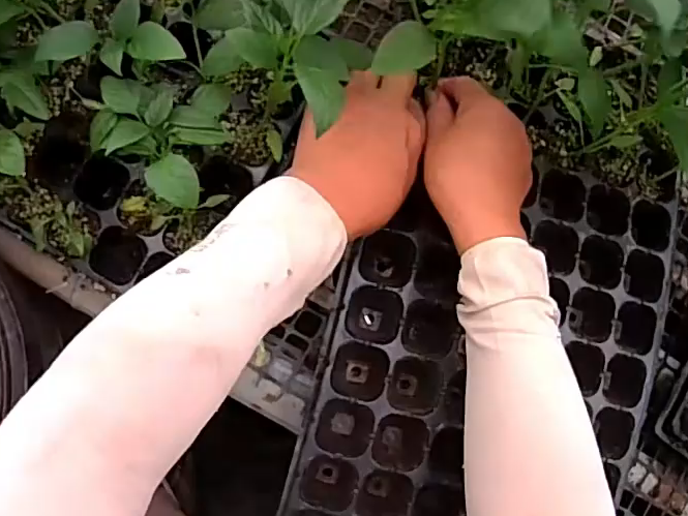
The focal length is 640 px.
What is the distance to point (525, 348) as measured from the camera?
1.166ft

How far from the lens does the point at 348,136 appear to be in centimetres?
40.4

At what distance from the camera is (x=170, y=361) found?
27.4cm

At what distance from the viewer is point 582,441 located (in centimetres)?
34.3

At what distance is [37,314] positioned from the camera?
46.7cm

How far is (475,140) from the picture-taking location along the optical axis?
406mm

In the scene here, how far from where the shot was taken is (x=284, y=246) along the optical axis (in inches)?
13.22

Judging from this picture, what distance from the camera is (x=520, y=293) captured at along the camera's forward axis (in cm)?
36.5
